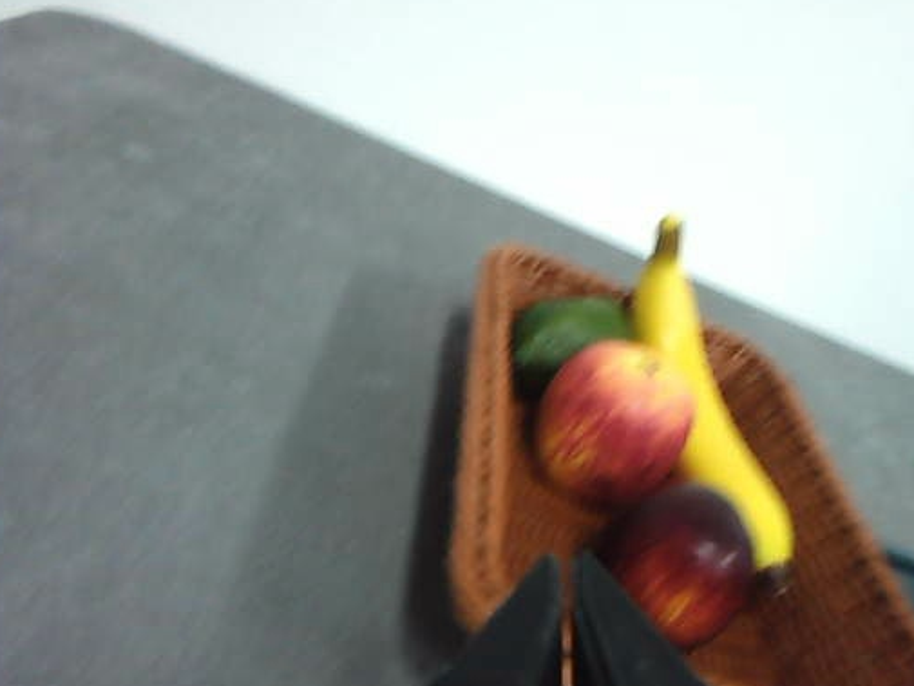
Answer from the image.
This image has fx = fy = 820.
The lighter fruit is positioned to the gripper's right.
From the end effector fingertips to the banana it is 30.0 centimetres.
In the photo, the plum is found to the right of the gripper.
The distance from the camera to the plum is 29.6 centimetres.
